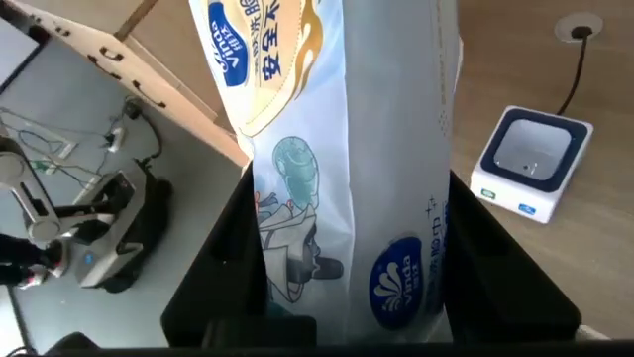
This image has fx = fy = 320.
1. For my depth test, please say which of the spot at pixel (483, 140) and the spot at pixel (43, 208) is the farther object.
the spot at pixel (43, 208)
